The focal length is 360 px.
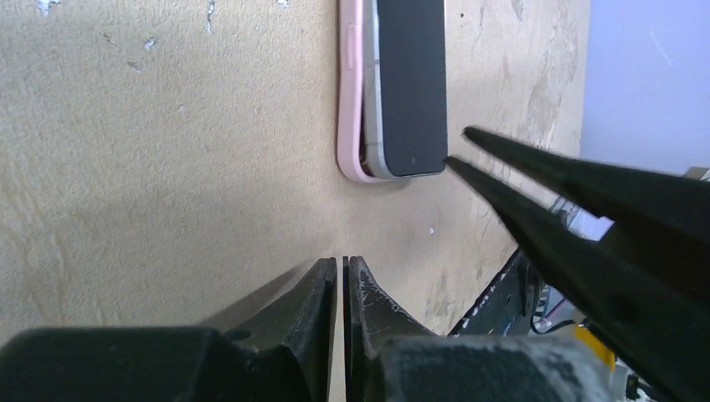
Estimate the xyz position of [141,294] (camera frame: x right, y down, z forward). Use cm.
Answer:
(-6.5, 2.7, 10.6)

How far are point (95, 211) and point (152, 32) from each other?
2.05 inches

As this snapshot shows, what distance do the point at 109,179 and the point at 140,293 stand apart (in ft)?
0.113

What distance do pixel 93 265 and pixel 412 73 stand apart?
0.147m

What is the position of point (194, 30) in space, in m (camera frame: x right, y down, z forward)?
(-0.051, -0.053, 0.109)

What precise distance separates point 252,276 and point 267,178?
37mm

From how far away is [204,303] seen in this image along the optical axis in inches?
4.81

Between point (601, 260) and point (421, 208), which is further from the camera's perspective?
point (421, 208)

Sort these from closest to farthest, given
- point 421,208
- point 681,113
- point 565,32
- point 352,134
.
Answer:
point 352,134
point 421,208
point 565,32
point 681,113

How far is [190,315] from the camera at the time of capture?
119mm

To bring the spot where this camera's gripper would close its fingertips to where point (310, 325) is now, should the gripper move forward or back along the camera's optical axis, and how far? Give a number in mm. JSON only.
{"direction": "back", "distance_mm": 60}

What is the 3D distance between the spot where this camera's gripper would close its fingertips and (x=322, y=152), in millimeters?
49

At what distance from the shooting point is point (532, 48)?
0.364m

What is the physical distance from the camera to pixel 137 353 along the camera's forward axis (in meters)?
0.032

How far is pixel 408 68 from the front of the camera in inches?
6.64

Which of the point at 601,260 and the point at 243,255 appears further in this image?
the point at 243,255

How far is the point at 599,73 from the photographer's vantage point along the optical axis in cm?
59.9

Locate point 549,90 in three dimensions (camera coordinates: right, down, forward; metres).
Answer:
(0.229, -0.139, 0.433)

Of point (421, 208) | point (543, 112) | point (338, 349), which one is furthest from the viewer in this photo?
point (543, 112)

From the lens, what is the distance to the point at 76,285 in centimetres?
9.4

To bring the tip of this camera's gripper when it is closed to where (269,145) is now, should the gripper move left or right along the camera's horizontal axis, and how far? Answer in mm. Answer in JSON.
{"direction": "left", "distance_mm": 26}

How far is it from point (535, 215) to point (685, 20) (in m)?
0.632

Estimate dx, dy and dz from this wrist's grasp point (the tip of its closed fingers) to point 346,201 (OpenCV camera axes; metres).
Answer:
(0.001, -0.026, 0.024)

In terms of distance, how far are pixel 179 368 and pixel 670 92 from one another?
29.35 inches

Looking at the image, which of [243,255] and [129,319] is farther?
[243,255]

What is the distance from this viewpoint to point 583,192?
11.8cm

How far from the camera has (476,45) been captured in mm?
262
